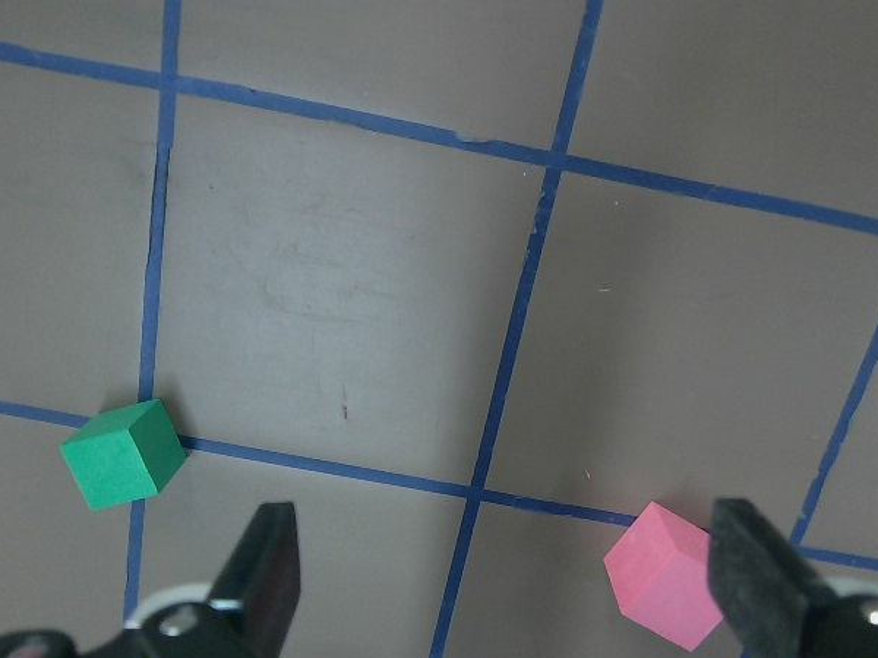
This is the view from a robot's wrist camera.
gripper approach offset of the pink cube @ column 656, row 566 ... 0.265 metres
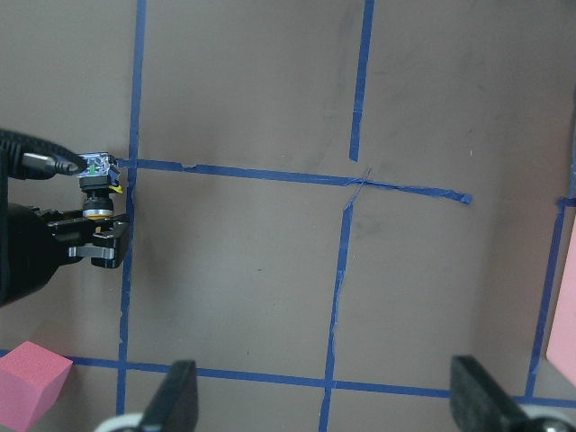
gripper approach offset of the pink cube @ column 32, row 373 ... 0.267 metres
